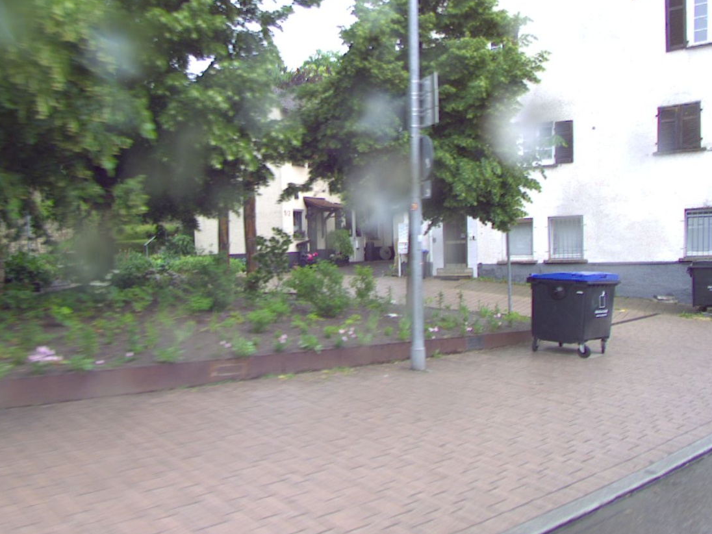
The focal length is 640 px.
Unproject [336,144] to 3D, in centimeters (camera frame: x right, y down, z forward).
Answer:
(-38, -213, 1180)

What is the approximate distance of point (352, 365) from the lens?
29.0ft

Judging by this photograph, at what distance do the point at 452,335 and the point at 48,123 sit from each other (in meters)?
6.67

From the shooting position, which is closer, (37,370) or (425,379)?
(37,370)

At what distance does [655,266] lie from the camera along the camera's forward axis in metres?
19.3

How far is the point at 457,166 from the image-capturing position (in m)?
11.7

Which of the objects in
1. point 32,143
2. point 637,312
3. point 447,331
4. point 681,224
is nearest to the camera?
point 32,143

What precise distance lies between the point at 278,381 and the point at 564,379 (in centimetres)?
375

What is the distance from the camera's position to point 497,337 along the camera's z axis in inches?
451

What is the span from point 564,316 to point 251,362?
18.8ft

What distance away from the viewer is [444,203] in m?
12.1

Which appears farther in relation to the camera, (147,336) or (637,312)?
(637,312)

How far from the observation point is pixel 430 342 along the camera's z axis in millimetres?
10060

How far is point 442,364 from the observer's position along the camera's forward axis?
9.28 m

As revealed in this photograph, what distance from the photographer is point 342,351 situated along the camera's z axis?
868 cm

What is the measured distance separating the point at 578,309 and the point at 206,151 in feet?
20.8

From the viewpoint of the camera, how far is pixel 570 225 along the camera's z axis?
20585mm

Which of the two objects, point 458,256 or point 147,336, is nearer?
point 147,336

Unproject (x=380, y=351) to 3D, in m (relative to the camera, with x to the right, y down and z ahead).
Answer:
(0.32, 1.16, 9.25)

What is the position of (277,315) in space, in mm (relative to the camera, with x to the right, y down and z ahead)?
(-1254, 739, 10130)

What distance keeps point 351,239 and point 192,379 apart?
76.0 feet

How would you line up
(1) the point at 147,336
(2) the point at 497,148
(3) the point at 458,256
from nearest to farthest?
1. (1) the point at 147,336
2. (2) the point at 497,148
3. (3) the point at 458,256

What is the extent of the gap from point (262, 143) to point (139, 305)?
3.18m
